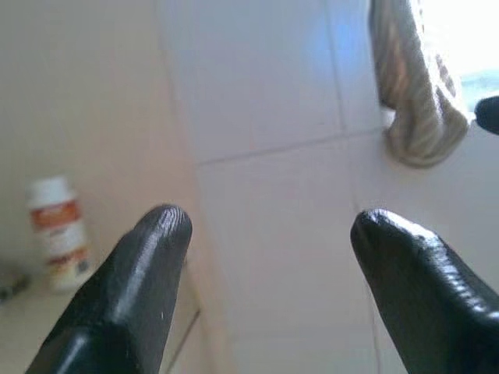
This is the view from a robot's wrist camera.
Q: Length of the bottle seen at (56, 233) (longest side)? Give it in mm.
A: Approx. 147 mm.
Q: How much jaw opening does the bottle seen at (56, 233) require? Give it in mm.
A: Approx. 65 mm.
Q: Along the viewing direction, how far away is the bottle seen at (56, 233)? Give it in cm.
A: Approx. 40.3 cm.
